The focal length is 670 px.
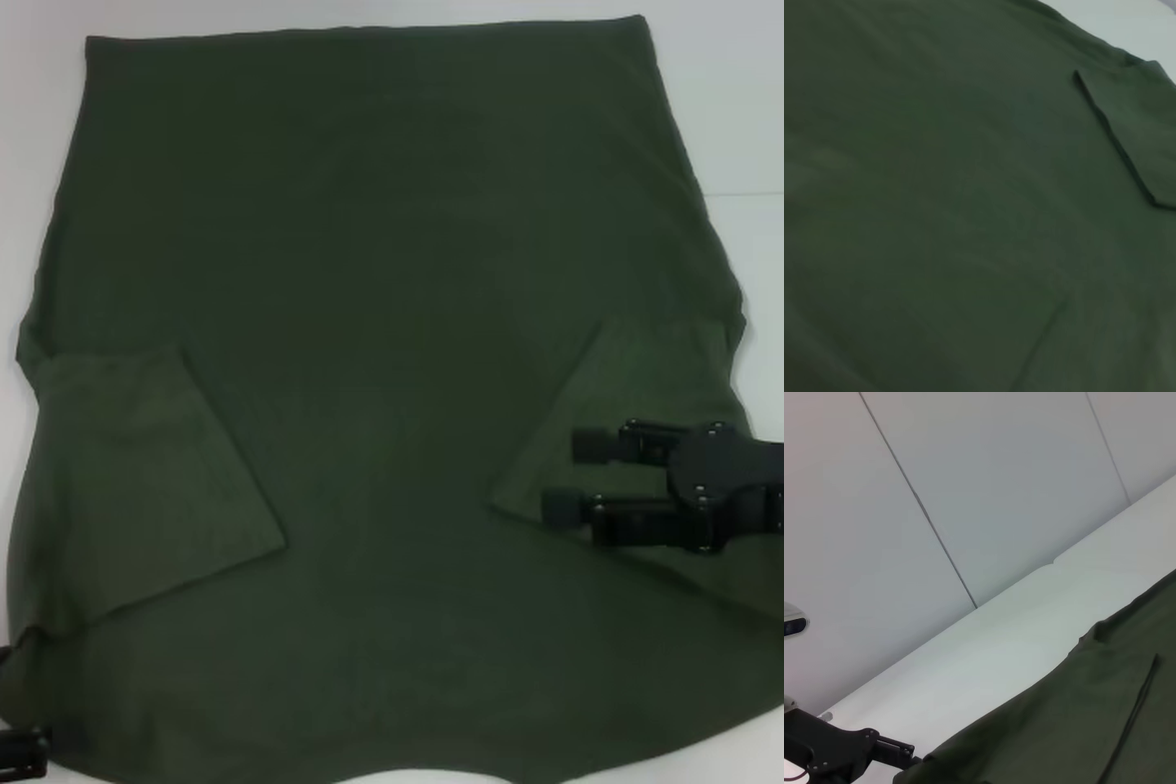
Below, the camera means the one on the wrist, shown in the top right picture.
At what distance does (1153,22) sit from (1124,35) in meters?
0.115

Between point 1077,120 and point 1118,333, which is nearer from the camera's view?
point 1118,333

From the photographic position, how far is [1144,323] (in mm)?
325

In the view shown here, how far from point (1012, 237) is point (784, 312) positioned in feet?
0.434

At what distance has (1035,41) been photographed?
604 mm

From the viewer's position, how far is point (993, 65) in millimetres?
523

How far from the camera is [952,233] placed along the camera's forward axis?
0.325 metres

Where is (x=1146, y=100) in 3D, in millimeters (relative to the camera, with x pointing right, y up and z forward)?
(139, 80, 574)

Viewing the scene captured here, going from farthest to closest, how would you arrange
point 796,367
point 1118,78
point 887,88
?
1. point 1118,78
2. point 887,88
3. point 796,367

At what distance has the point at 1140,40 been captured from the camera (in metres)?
0.769

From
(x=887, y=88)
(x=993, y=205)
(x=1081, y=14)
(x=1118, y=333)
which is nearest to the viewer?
(x=1118, y=333)

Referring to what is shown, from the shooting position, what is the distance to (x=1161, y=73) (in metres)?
0.605

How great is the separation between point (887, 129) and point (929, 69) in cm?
10.4

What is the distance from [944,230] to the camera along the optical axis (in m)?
0.325

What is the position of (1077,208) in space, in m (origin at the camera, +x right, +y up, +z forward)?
(0.056, -0.007, 0.392)

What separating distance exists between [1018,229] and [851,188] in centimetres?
8.9

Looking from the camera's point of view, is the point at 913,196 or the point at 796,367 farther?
the point at 913,196

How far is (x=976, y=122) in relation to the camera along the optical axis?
43.3cm

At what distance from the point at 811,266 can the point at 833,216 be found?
0.037 m

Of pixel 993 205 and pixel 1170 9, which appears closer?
pixel 993 205

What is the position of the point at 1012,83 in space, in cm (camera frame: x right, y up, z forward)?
(2.4, 8.4, 50.8)

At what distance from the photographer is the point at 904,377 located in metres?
0.242

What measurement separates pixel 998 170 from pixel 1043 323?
0.399 ft
